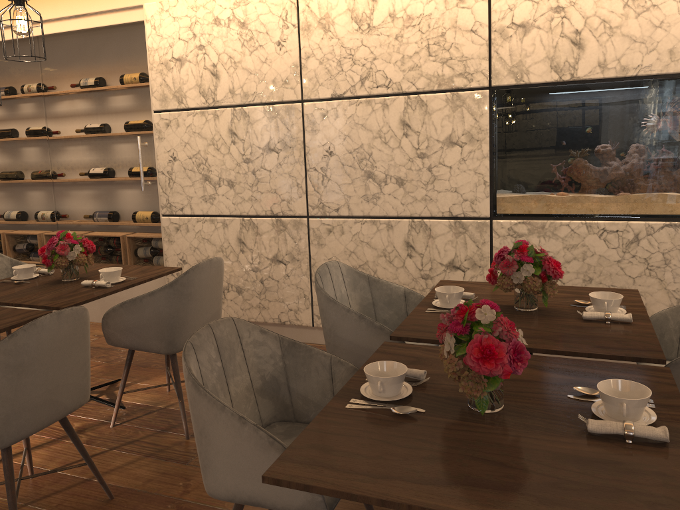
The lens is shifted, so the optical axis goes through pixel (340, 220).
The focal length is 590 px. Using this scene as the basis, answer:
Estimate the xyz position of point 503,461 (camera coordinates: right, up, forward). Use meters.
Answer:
(0.36, -0.53, 1.29)

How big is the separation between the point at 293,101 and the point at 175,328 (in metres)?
1.83

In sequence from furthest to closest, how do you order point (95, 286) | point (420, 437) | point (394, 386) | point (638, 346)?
point (95, 286), point (638, 346), point (394, 386), point (420, 437)

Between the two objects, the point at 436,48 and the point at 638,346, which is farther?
the point at 436,48

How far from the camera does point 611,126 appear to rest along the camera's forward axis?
10.9 feet

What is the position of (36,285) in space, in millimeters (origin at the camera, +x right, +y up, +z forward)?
(-1675, -355, 3241)

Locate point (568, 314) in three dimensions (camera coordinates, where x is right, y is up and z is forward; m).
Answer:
(0.90, -0.37, 2.32)

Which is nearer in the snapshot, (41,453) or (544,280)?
(544,280)

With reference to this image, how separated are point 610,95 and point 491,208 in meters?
0.92

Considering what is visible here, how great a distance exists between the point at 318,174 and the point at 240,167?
61 cm

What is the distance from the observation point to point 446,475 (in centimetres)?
125

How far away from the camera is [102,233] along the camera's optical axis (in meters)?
4.85

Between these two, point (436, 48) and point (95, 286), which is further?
point (436, 48)

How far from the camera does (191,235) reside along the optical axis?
447 centimetres

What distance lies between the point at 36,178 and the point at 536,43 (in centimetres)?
416

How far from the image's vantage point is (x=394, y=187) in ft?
12.6

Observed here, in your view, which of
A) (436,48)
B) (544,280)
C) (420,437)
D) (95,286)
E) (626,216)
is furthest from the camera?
(436,48)

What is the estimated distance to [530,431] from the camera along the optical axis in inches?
55.9

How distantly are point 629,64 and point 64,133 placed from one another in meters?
4.19

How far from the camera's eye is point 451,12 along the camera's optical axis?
355 centimetres

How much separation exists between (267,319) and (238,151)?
4.08 ft

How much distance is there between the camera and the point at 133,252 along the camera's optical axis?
4753 millimetres

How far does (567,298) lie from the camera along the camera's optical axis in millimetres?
2551
